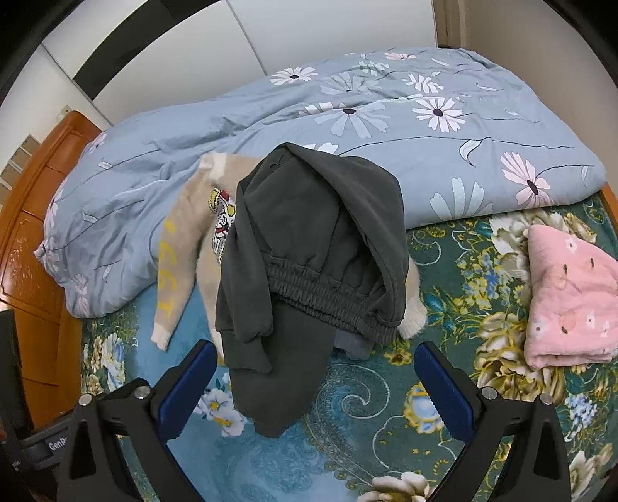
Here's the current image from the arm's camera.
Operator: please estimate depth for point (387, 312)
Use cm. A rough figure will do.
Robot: 24 cm
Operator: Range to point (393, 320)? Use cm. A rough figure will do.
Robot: 24 cm
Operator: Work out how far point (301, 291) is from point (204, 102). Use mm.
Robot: 963 mm
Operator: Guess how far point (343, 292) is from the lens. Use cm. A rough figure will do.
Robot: 31 cm
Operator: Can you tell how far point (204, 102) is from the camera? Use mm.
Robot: 738 mm
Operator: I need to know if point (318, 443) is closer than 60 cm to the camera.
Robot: yes
